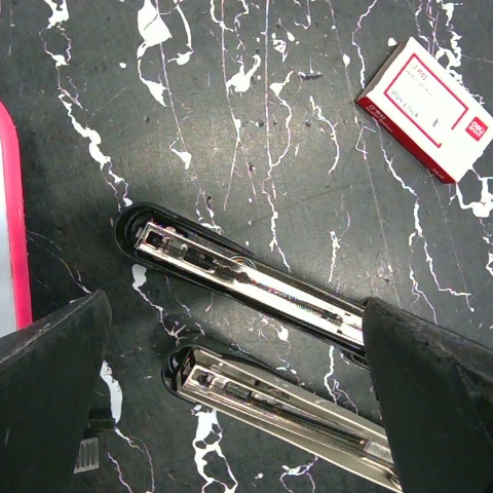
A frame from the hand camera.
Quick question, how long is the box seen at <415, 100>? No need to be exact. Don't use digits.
Seven centimetres

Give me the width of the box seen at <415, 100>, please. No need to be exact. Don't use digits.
Four centimetres

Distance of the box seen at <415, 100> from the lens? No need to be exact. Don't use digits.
Twenty-two centimetres

